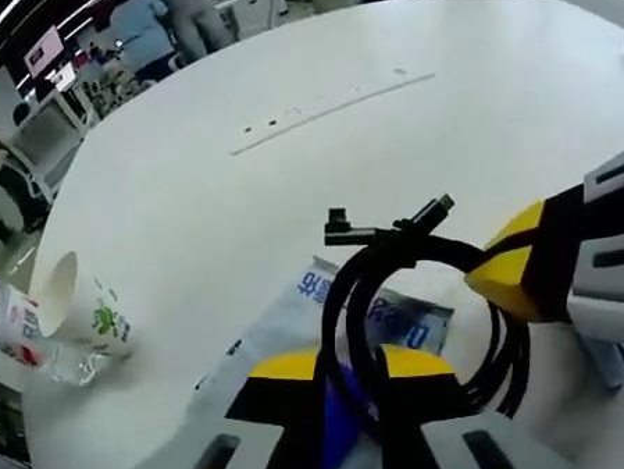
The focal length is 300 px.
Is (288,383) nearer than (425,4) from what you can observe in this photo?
Yes

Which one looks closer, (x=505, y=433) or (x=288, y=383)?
(x=505, y=433)

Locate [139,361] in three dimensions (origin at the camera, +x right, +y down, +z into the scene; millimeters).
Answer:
(-150, 108, 205)

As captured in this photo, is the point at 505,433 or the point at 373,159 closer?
the point at 505,433

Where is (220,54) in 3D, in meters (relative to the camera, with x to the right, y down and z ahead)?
(-0.265, -0.487, 0.678)

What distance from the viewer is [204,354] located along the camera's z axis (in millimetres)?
197

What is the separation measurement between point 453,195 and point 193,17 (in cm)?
248.8

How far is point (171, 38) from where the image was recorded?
177.4 cm

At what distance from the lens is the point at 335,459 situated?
0.422 ft

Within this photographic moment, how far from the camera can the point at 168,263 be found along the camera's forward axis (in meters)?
0.260

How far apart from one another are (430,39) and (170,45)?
2164 millimetres

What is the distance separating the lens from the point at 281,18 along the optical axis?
2.315 meters

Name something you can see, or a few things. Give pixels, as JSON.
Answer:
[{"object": "cable coil", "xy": [424, 299]}]

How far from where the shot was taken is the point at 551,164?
8.36 inches

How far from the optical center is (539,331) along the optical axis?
0.142 metres

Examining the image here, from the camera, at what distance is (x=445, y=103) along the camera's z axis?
0.302 m

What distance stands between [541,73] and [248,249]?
50.0 cm

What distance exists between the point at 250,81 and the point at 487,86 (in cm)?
38.9
